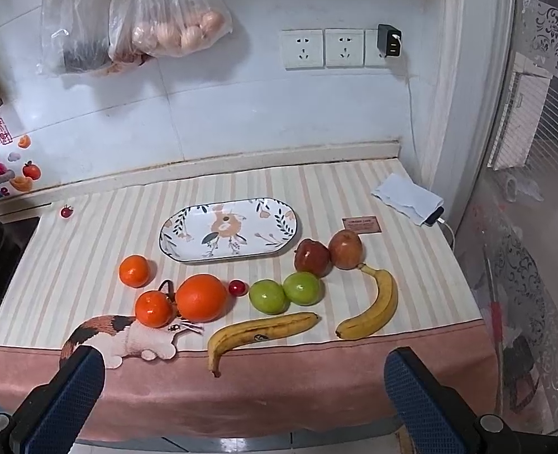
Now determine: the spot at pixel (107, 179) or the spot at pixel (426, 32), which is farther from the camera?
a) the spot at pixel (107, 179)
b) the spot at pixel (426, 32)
a
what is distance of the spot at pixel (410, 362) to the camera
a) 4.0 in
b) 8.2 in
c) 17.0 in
a
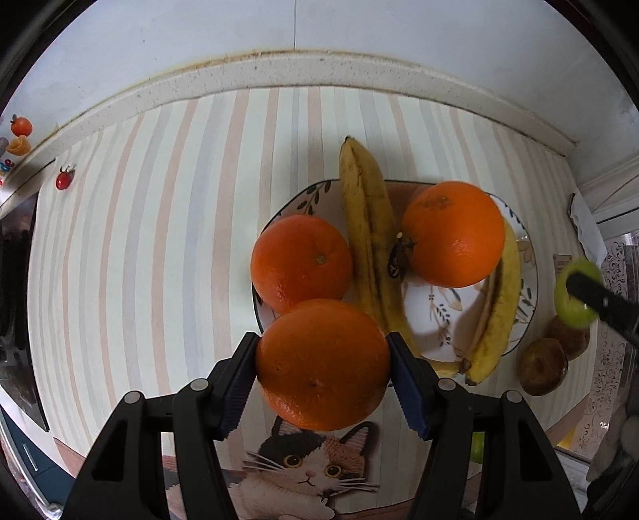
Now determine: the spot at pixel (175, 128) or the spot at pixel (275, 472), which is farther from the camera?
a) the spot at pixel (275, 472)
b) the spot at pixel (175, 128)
b
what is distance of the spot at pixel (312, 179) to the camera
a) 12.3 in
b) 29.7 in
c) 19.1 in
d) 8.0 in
d
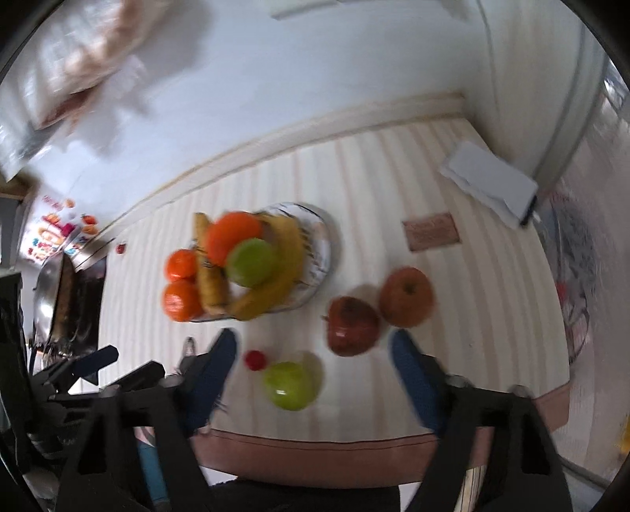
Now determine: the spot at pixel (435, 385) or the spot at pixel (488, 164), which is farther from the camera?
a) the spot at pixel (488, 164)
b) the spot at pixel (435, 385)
a
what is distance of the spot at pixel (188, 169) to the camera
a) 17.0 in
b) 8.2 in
a
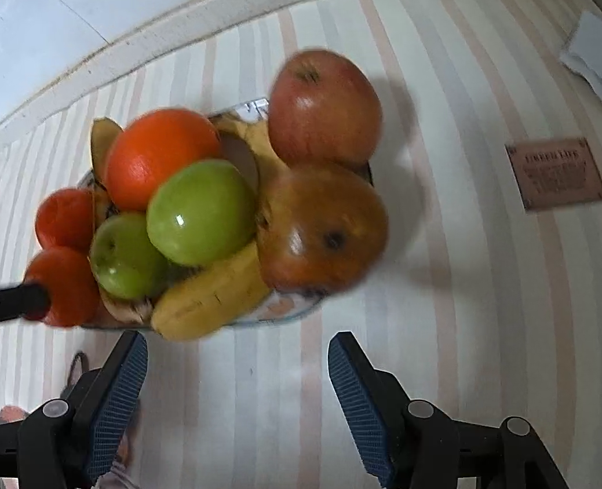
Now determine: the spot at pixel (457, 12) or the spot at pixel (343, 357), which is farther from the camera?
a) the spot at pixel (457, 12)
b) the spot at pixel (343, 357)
a
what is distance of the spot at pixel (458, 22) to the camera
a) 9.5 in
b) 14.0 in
a
